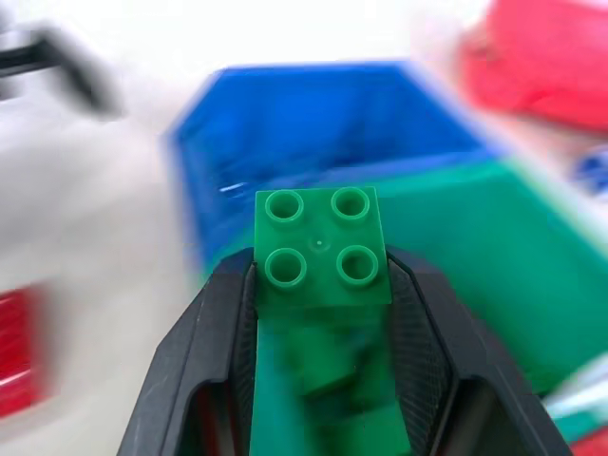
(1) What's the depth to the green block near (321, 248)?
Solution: 90 millimeters
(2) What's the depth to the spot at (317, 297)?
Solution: 85 millimeters
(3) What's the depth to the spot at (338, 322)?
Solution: 90 millimeters
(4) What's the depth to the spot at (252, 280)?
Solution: 80 millimeters
